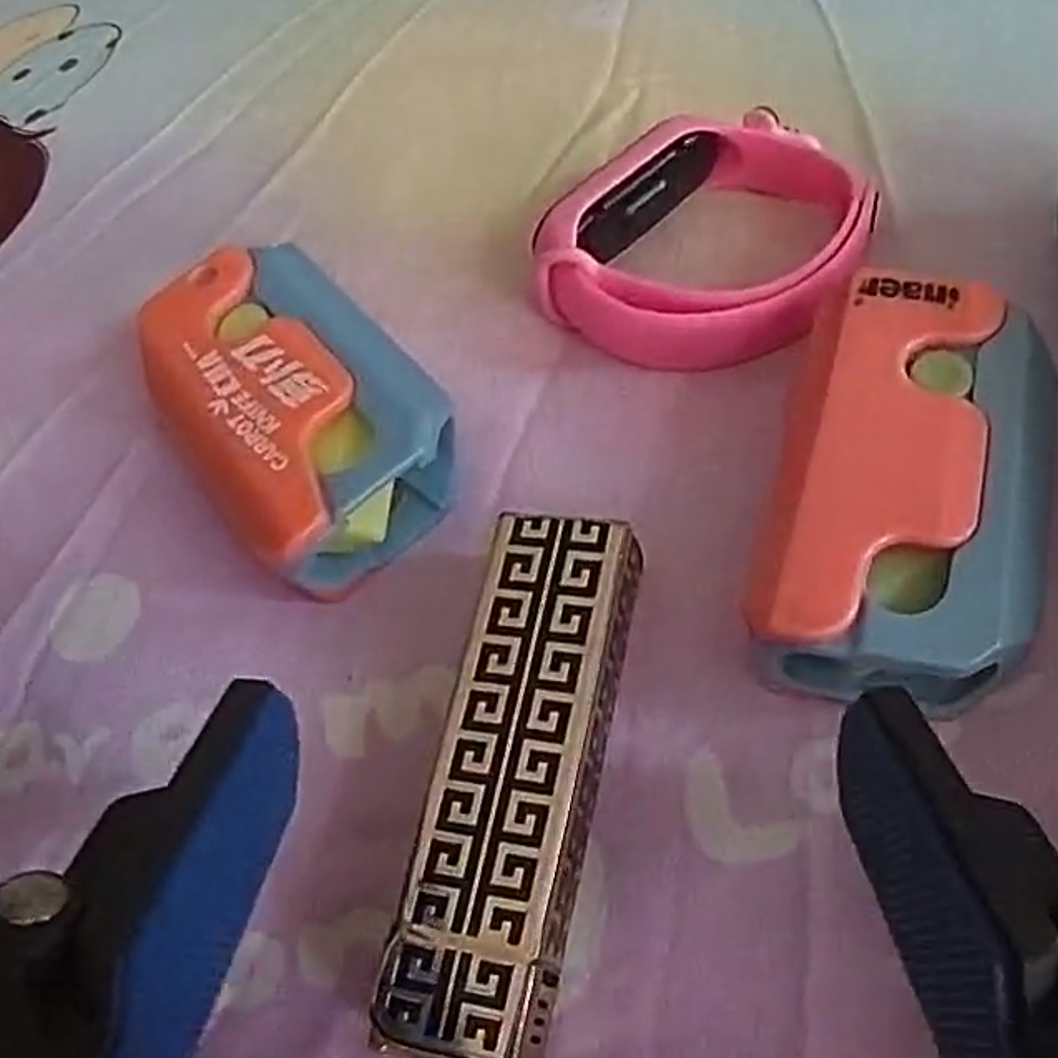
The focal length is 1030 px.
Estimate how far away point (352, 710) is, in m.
0.15
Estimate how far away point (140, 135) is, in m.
0.26
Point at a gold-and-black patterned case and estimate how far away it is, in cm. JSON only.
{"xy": [479, 930], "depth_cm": 11.7}
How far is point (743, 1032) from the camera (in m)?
0.11
